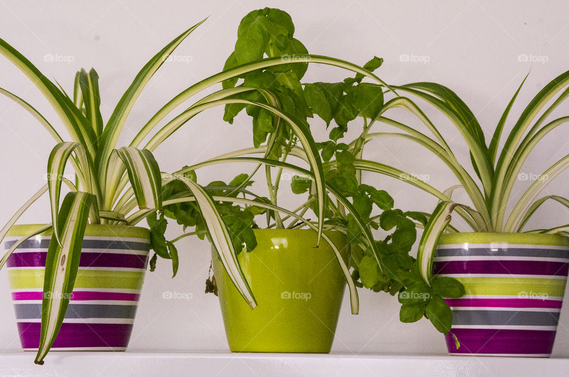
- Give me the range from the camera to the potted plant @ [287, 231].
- 31 inches
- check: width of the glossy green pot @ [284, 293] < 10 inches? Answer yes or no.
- yes
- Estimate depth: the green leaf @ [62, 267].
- 26 inches
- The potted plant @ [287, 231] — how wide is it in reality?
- 8 inches
